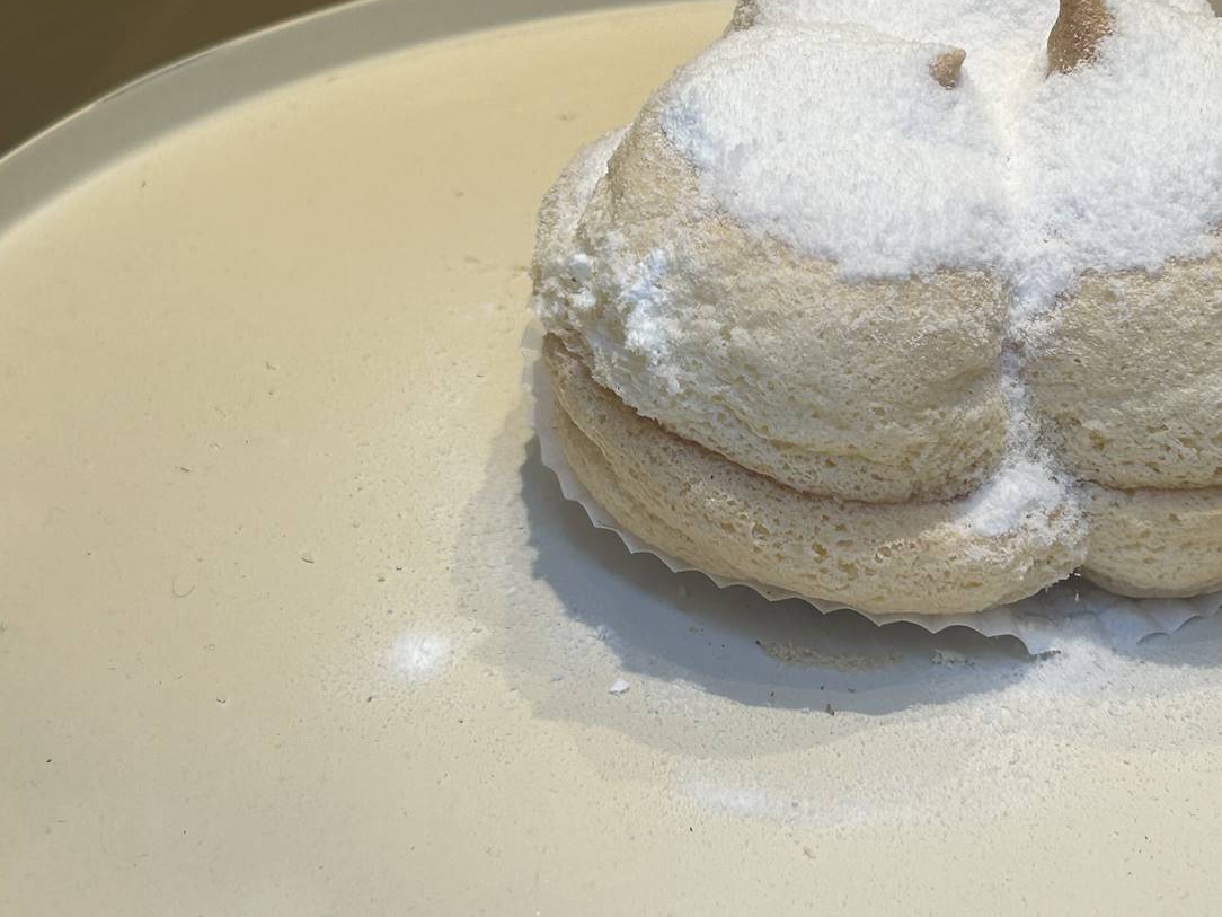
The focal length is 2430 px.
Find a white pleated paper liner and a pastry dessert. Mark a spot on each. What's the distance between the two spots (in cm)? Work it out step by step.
White pleated paper liner: at (1003, 620), depth ≈ 24.7 cm
Pastry dessert: at (986, 266), depth ≈ 23.5 cm
Difference across the image ≈ 3.6 cm
Depth difference = 24.7 - 23.5 = 1.2 cm
Straight-line distance = √(difference across the image² + depth difference²) = √(3.6² + 1.2²) = 3.8 cm
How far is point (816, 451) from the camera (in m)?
0.23
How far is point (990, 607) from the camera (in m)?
0.24
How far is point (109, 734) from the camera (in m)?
0.24
